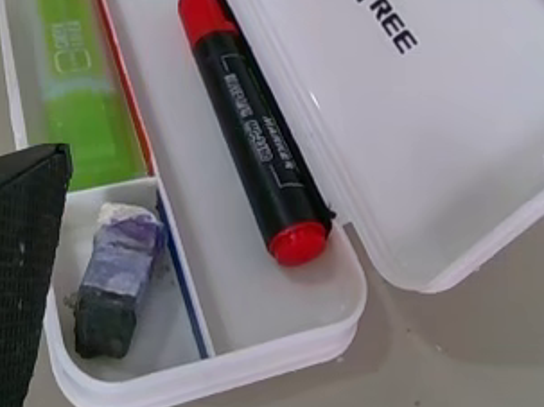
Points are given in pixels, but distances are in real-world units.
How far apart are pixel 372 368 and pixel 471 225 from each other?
0.05 metres

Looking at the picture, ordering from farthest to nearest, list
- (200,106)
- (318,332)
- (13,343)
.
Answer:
(200,106) → (318,332) → (13,343)

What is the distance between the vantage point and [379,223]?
21.2 centimetres

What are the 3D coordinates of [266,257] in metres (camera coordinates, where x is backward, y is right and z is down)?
(-0.221, -0.002, 0.016)

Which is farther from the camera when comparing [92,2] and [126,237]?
[92,2]

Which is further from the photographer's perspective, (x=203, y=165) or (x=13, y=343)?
(x=203, y=165)

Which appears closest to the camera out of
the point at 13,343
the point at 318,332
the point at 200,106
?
the point at 13,343

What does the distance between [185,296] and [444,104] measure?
9.2 centimetres

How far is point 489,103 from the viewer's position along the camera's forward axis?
19.1 cm

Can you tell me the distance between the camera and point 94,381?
18.1cm

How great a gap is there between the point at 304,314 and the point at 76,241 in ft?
0.24

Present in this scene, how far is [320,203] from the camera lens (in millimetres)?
217

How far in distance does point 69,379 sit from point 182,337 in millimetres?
33

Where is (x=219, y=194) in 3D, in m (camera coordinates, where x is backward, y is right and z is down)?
(-0.233, -0.017, -0.003)

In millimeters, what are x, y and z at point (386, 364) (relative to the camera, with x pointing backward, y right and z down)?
(-206, 32, 45)

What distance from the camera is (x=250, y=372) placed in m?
0.19

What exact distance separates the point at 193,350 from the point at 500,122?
0.10 meters

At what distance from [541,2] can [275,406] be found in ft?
0.42

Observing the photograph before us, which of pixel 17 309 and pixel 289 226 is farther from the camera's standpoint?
pixel 289 226

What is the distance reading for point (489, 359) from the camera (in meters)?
0.21

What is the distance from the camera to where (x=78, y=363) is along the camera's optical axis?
198 mm

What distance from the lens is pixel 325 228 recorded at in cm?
21.4

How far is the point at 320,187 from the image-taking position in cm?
22.1
